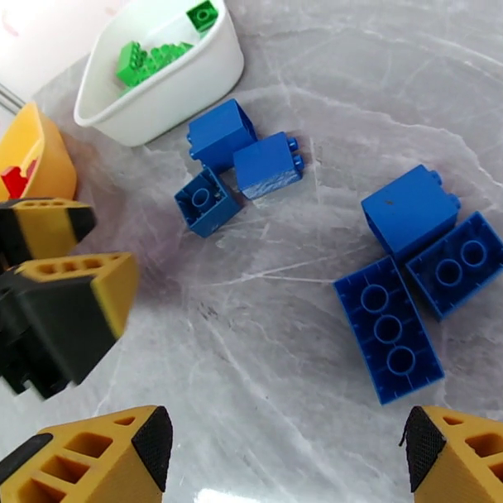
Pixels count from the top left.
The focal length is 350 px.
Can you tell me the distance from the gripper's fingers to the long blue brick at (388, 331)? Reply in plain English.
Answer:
Looks like 82 mm.
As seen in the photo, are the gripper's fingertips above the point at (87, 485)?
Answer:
Yes.
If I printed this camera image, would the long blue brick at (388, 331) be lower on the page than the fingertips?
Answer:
No.
